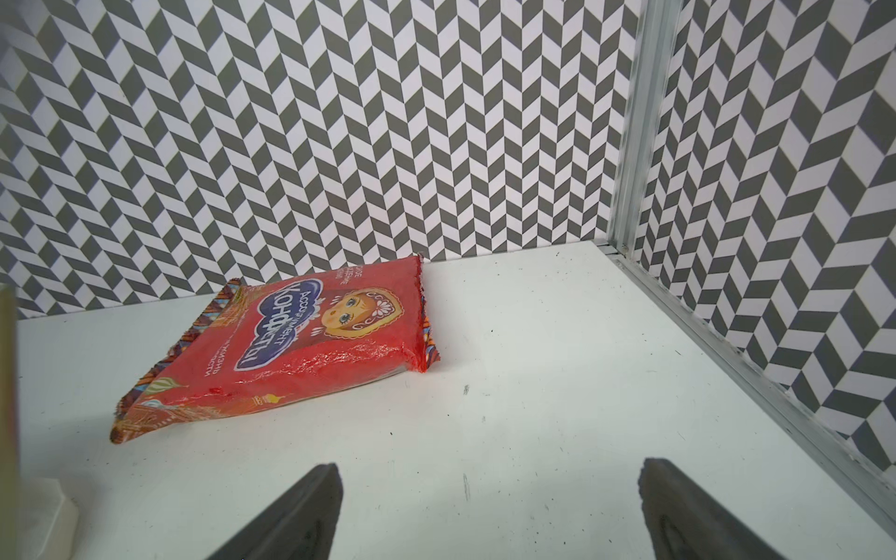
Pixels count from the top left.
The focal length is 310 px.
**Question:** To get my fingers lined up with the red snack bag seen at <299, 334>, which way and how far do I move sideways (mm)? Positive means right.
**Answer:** -142

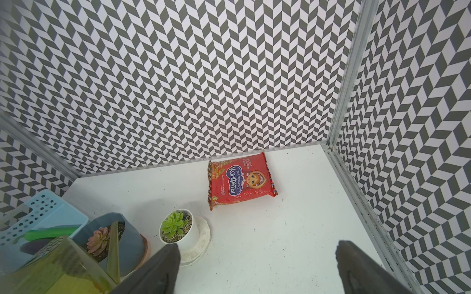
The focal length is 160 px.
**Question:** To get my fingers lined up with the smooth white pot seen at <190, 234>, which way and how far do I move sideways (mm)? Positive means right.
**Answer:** -145

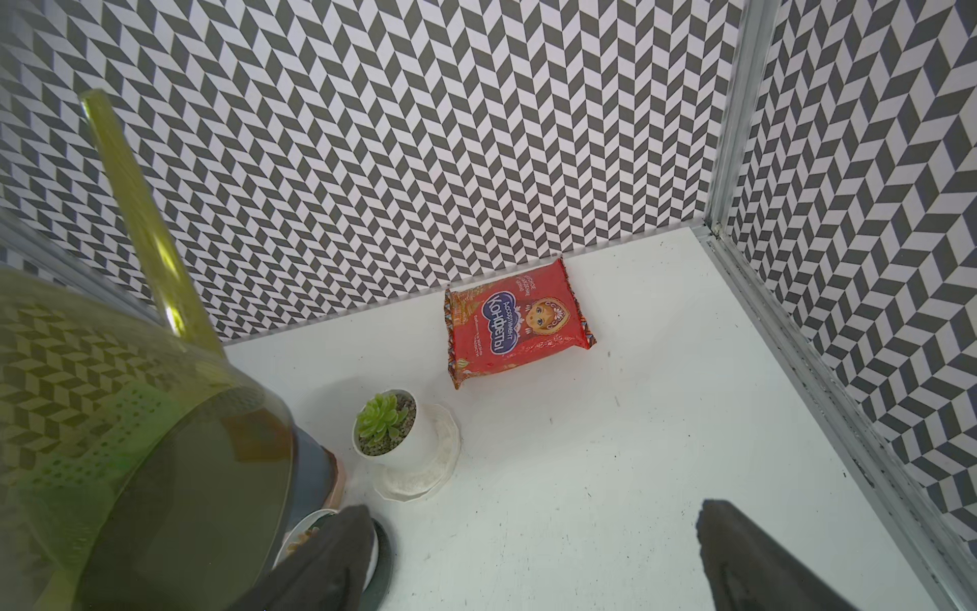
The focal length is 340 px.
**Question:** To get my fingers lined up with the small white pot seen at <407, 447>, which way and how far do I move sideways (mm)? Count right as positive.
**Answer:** -126

